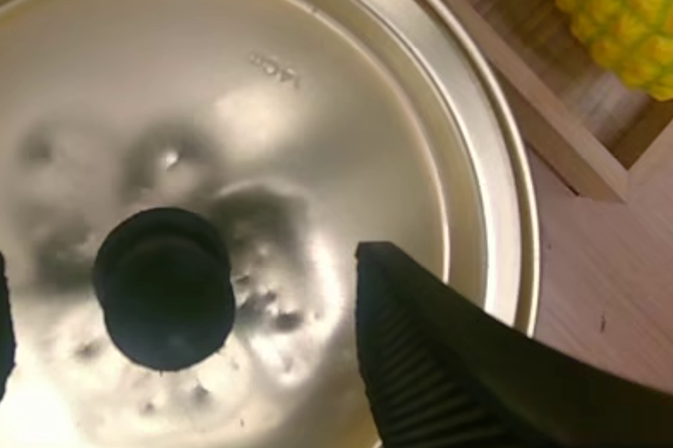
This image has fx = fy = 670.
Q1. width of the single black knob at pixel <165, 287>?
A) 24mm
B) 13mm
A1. A

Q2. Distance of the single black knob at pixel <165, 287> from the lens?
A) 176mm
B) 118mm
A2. B

